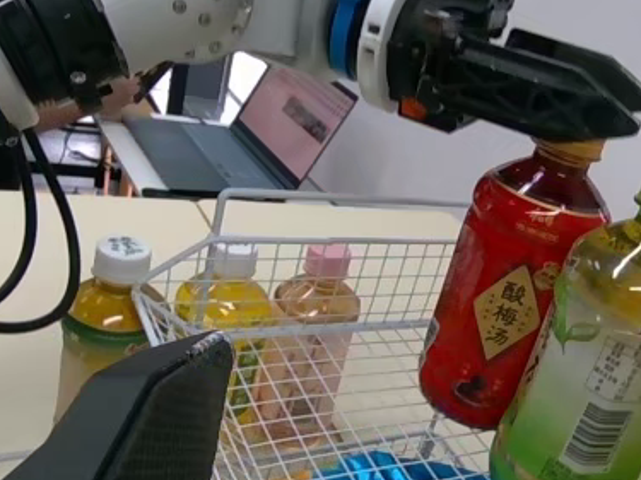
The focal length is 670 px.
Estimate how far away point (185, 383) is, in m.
0.08
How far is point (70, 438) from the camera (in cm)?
6.5
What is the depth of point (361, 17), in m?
0.28
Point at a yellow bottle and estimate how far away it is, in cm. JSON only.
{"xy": [103, 328], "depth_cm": 34.3}
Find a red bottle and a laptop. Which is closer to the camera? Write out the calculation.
Red bottle: pixel (535, 202), depth: about 26.9 cm
Laptop: pixel (293, 115), depth: about 113.1 cm
Depths: 26.9 < 113.1
Closer: red bottle
